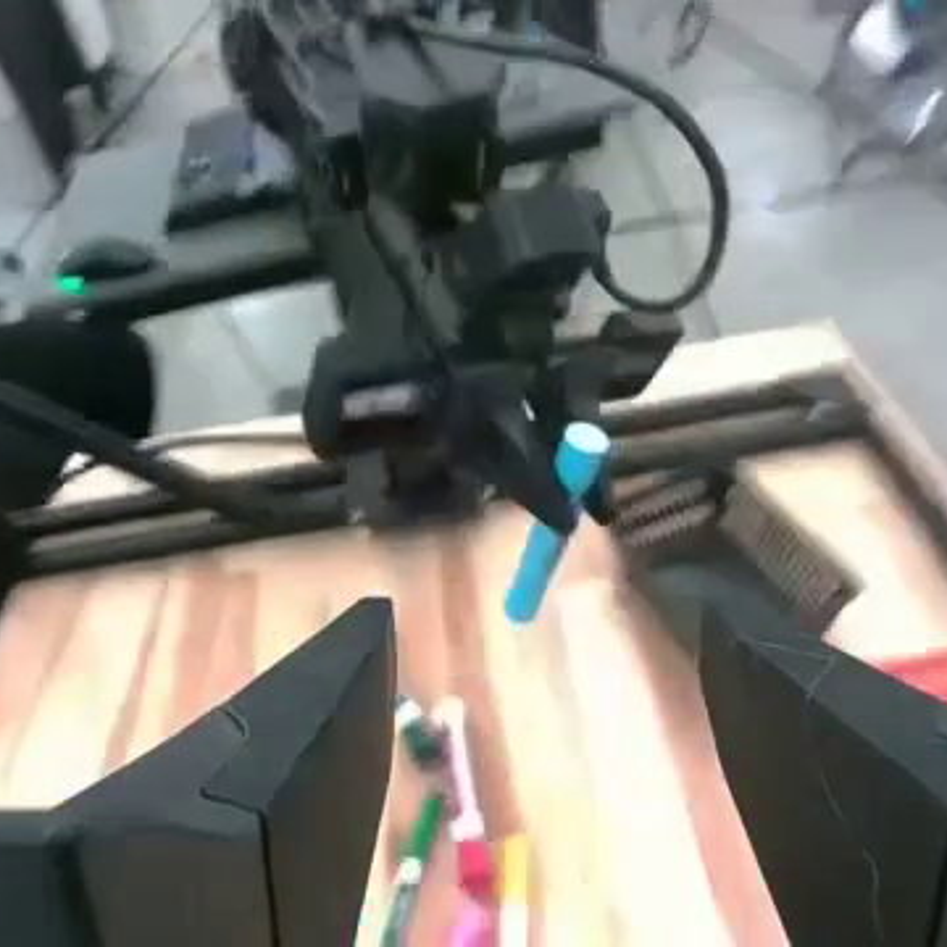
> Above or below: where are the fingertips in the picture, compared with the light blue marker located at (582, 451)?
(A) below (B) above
A
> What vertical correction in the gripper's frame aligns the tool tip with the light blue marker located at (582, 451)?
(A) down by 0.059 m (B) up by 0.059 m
A
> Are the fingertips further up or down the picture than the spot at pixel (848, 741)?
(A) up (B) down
A
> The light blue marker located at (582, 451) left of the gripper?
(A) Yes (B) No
B
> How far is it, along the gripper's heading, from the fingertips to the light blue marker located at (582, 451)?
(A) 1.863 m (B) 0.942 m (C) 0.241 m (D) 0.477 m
C
